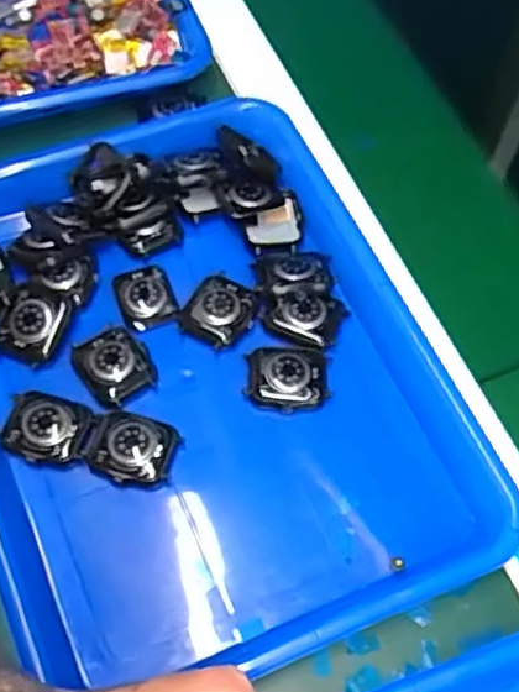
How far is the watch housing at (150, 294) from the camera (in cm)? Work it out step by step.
Edges: (134, 270), (156, 326)
Physical span ≈ 3.6 cm
Apparent span = sqrt((156 - 134)^2 + (326 - 270)^2) = 60 px
Focal length ≈ 770 px
Distance = focal length * physical span / apparent span = 770 * 3.6 / 60 = 46.2 cm
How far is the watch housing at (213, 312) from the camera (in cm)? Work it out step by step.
Edges: (238, 283), (204, 343)
Physical span ≈ 4.0 cm
Apparent span = sqrt((238 - 204)^2 + (343 - 283)^2) = 69 px
Distance = focal length * physical span / apparent span = 770 * 4.0 / 69 = 44.6 cm
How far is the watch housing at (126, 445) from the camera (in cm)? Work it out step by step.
Edges: (90, 437), (172, 464)
Physical span ≈ 4.7 cm
Apparent span = sqrt((172 - 90)^2 + (464 - 437)^2) = 86 px
Distance = focal length * physical span / apparent span = 770 * 4.7 / 86 = 42.1 cm
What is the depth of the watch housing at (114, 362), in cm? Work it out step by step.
Edges: (96, 335), (134, 398)
Physical span ≈ 4.1 cm
Apparent span = sqrt((134 - 96)^2 + (398 - 335)^2) = 74 px
Distance = focal length * physical span / apparent span = 770 * 4.1 / 74 = 42.7 cm
